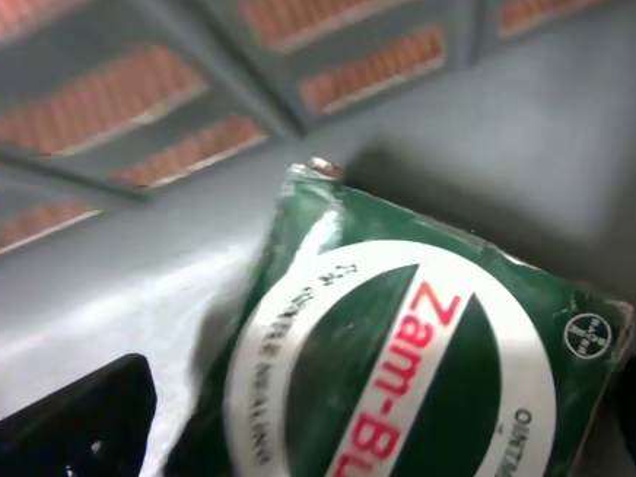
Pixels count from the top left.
### Looking at the fingertips, which is closer: the basket at (203, 40) or the green box at (407, 346)?
A) the basket
B) the green box
B

